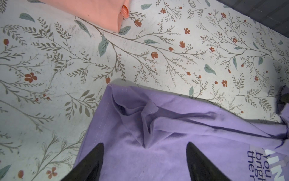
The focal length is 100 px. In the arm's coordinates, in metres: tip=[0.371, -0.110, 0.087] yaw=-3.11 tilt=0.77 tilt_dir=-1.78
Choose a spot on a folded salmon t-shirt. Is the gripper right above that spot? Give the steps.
Folded salmon t-shirt: pixel (101, 12)
Spot straight below the gripper: (133, 138)
Gap right in the picture: about -0.060 m
Gap up in the picture: about 0.181 m
Picture right, in the arm's axes = (cos(yaw), sin(yaw)) = (cos(-3.11), sin(-3.11)) = (-1.000, -0.032)
Picture up, in the arm's axes = (-sin(yaw), cos(yaw)) = (0.032, -1.000)
Move = gap right * picture right + gap up * picture up = -0.060 * (-1.000, -0.032) + 0.181 * (0.032, -1.000) = (0.066, -0.179) m
New position = tip + move = (0.371, -0.110) + (0.066, -0.179) = (0.437, -0.289) m
Length of the move = sqrt(0.066^2 + (-0.179)^2) = 0.191 m
Lined up (within 0.02 m)? 0.191 >= 0.02, so no
